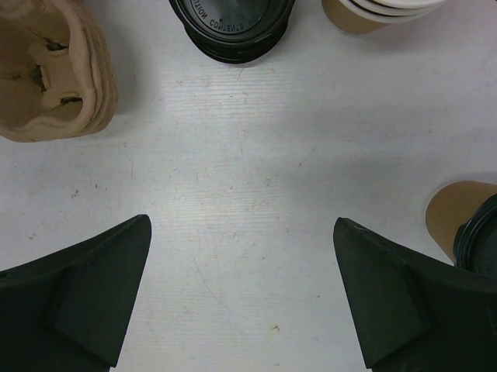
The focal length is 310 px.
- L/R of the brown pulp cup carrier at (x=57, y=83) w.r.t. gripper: left
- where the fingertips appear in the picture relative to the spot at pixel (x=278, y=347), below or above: above
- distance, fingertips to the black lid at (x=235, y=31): 15.1 centimetres
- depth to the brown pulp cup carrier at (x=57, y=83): 26.6 centimetres
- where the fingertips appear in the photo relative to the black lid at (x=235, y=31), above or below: below
